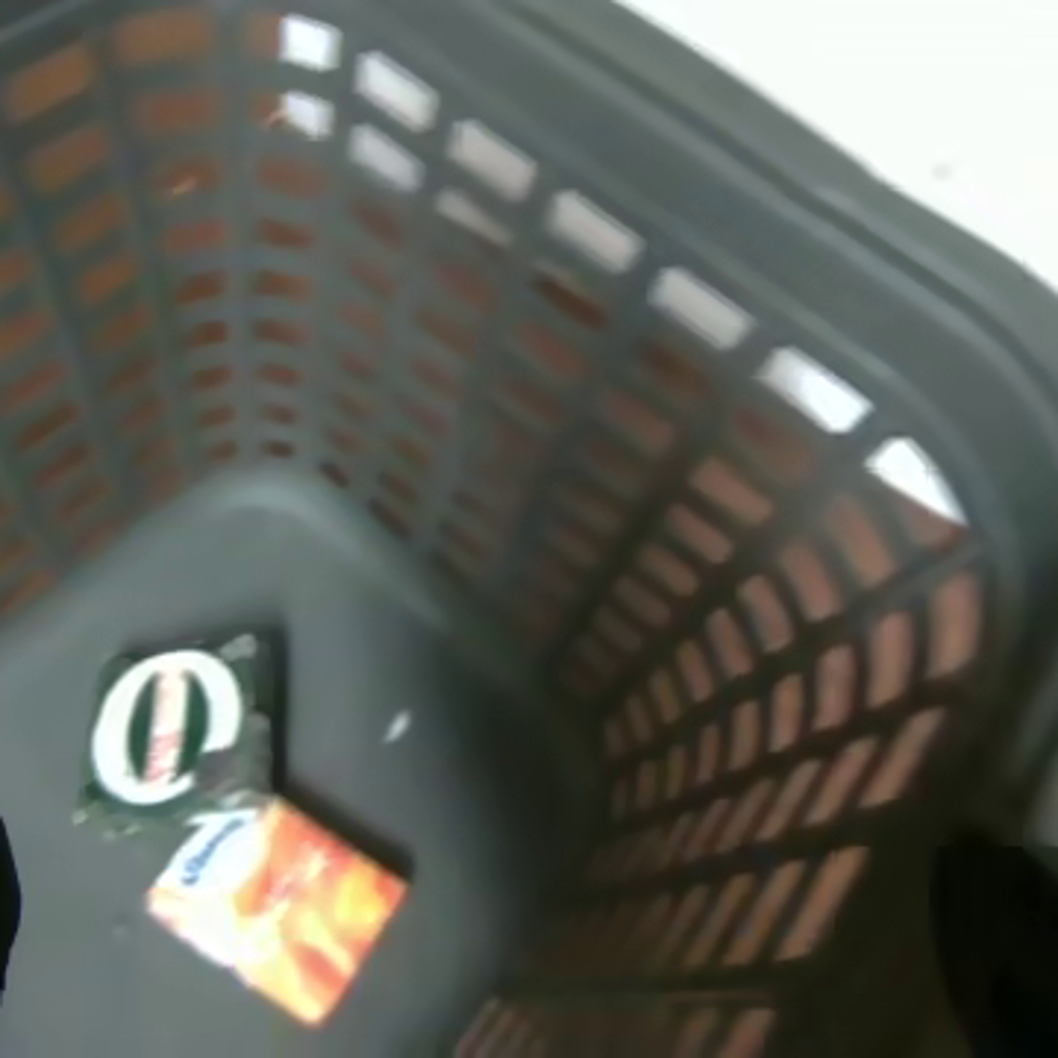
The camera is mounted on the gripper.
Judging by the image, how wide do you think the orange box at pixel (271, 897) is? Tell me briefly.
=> Side to side, the width of the orange box at pixel (271, 897) is about 2.8 inches.
